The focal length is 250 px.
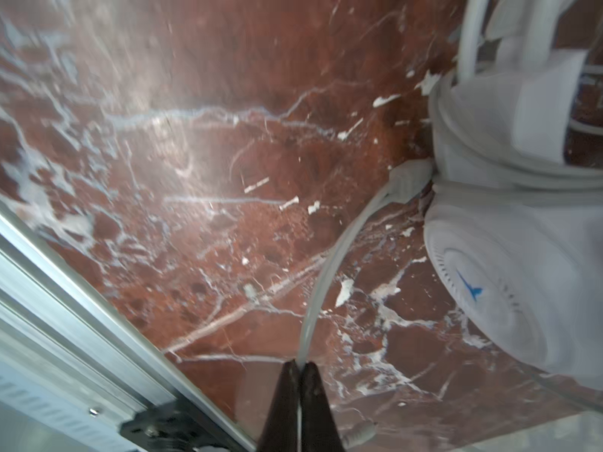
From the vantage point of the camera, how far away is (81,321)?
17.0 cm

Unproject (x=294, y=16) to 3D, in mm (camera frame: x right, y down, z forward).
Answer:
(-3, -81, 106)

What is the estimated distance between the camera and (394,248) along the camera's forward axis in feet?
0.581

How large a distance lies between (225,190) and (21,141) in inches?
3.60

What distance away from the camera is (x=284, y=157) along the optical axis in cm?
13.4

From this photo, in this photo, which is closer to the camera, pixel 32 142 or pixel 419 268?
pixel 32 142

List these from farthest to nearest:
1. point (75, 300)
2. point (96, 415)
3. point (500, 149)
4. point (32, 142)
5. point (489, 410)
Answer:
point (489, 410)
point (96, 415)
point (75, 300)
point (32, 142)
point (500, 149)

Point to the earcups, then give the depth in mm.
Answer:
(483, 129), 96 mm

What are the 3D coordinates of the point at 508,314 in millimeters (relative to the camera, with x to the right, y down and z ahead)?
(87, 35, 108)

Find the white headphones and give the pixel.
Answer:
(523, 313)

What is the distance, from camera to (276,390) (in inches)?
3.04

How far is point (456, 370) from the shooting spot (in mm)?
276

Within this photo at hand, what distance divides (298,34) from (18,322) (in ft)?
0.769

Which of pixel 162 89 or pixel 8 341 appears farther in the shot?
pixel 8 341

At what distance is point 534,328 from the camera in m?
0.098

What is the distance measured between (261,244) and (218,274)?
0.036m

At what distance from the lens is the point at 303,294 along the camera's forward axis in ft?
0.613

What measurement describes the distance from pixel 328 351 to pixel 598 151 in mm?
226

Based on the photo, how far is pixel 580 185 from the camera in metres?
0.084
